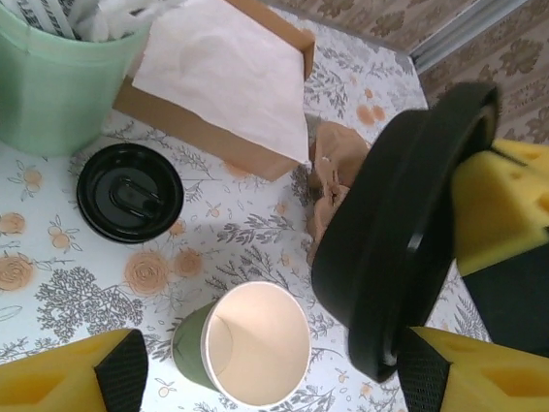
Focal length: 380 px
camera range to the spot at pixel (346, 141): 0.52m
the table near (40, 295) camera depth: 0.29m
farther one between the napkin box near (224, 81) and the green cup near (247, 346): the napkin box
